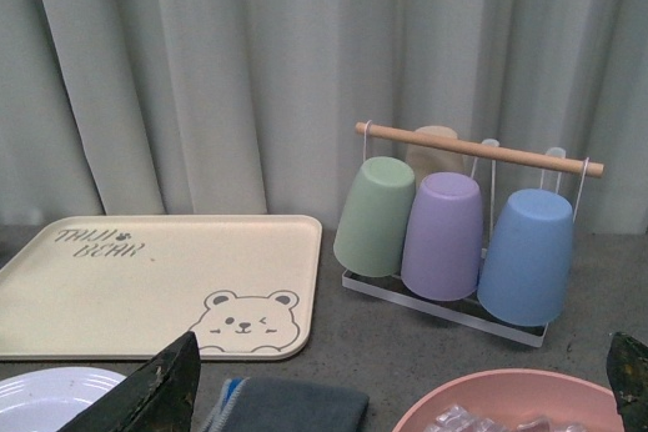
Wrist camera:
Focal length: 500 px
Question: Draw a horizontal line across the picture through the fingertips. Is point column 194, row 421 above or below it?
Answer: Below.

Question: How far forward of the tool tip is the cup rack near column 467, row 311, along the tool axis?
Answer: 330 millimetres.

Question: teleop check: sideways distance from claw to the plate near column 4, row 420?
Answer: Left 290 millimetres.

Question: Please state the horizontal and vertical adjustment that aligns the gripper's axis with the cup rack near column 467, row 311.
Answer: Right 110 millimetres; down 258 millimetres.

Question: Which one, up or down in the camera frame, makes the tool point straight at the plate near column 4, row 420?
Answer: Down.

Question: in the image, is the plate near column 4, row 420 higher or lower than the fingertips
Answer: Lower.

